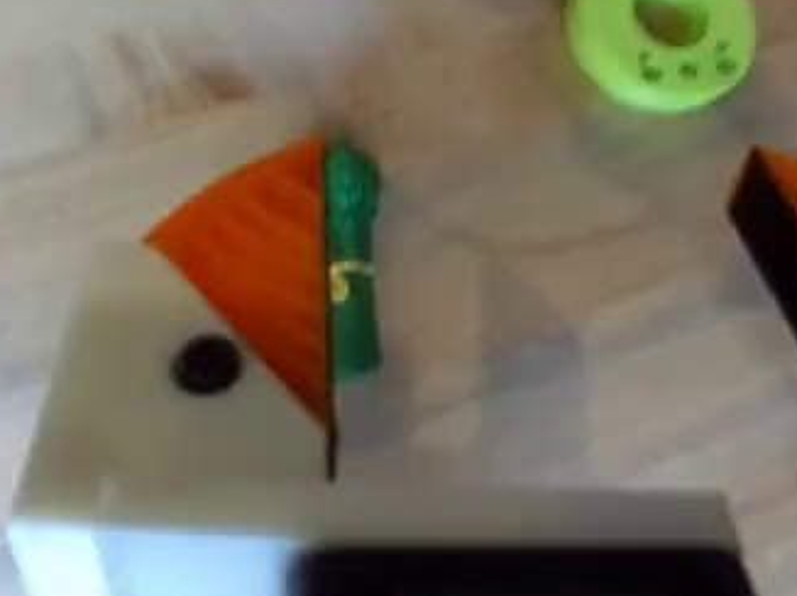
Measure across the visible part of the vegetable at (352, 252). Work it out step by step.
Real span ≈ 9.9 cm
Edges: (352, 145), (352, 379)
Apparent span = 379 - 145 = 234 px
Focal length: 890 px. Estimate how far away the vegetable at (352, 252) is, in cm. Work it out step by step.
Distance from the camera = focal length * real span / apparent span = 890 * 9.9 / 234 = 37.7 cm
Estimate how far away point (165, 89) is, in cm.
39.9
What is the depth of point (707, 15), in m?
0.433
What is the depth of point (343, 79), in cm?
41.4
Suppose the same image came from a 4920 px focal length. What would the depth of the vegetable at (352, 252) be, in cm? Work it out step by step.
Distance from the camera = focal length * real span / apparent span = 4920 * 9.9 / 234 = 208.2 cm
